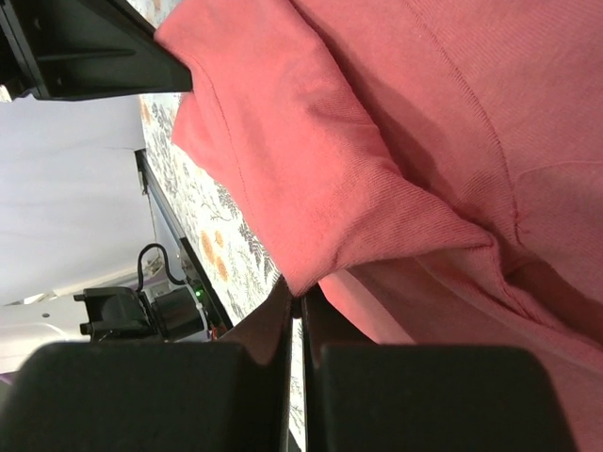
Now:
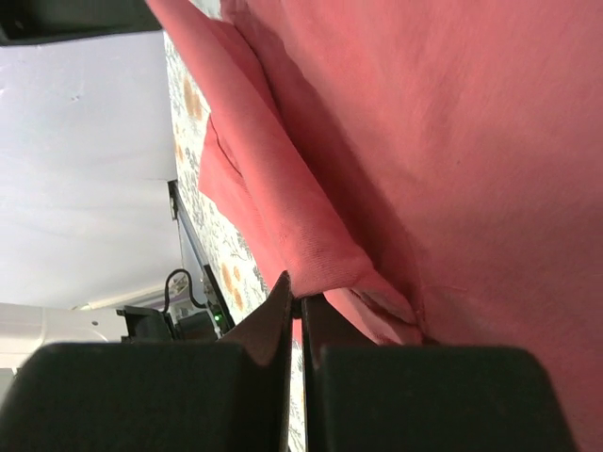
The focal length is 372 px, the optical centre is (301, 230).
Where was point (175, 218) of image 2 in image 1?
[145, 193]
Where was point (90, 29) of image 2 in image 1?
moved
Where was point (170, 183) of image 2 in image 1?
[137, 153]
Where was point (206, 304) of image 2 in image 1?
[185, 280]
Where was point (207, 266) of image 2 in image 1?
[184, 238]
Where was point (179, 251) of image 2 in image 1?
[151, 230]
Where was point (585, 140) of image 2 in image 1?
out of view
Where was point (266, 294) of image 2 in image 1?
[256, 255]
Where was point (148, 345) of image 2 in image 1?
on the gripper
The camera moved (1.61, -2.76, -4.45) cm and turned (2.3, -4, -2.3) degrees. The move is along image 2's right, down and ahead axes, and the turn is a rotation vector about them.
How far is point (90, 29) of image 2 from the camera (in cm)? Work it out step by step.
In image 1: it moved, so can't triangulate
Estimated depth ≈ 19.4 cm
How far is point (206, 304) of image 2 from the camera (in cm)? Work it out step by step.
In image 1: (185, 280)
Lens distortion: small
Without the rotation = (185, 280) rotated by (-2.3, 4, 2.3) degrees = (210, 290)
Parallax in y = 290 - 304 = -14 px
Pixels from centre = 290 - 230 = 60 px
Depth = (focal length * move down - pixels from centre * move ahead) / parallax = (372 * (-2.76) - 60 * (-4.45)) / (-14) = (-1026.72 - (-267)) / (-14) = -759.72 / (-14) = 54.3 cm
